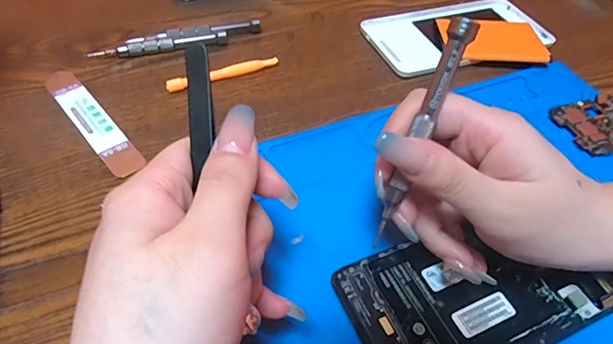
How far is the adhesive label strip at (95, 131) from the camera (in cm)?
30.0
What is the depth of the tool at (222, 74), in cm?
33.6
